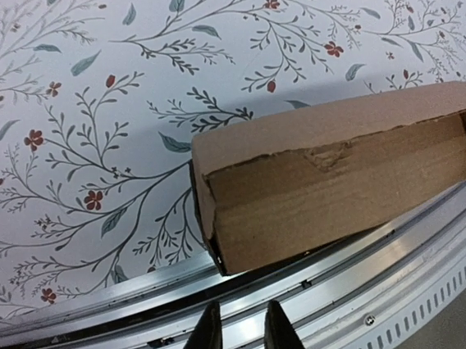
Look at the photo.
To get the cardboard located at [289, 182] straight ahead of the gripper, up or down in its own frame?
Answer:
To aim directly at the cardboard located at [289, 182], the end effector must shift, in its own frame, up.
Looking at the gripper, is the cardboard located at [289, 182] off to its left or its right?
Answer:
To bring the tool in line with the cardboard located at [289, 182], nudge it right.
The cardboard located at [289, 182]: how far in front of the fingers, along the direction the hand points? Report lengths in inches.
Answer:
Counting only the direction the gripper points, the cardboard located at [289, 182] is ahead of the jaw tips by 1.6 inches.
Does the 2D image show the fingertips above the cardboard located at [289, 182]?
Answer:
No.
